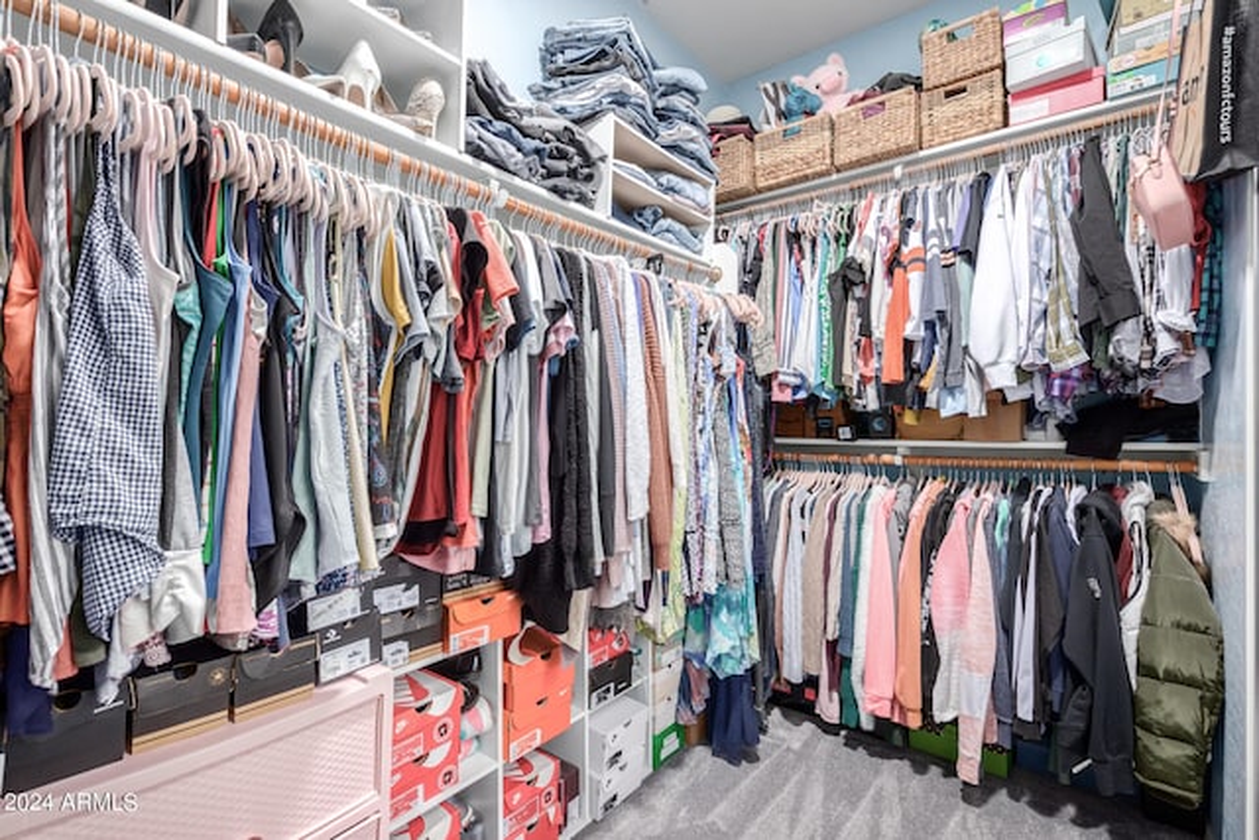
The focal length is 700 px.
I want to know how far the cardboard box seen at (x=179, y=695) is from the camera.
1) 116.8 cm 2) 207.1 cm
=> 1
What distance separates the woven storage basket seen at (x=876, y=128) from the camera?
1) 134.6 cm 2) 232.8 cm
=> 2
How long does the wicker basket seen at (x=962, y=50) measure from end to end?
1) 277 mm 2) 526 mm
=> 1
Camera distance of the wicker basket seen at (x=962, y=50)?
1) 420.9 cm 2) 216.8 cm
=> 2
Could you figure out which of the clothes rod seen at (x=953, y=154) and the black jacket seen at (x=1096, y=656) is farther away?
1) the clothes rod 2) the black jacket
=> 1
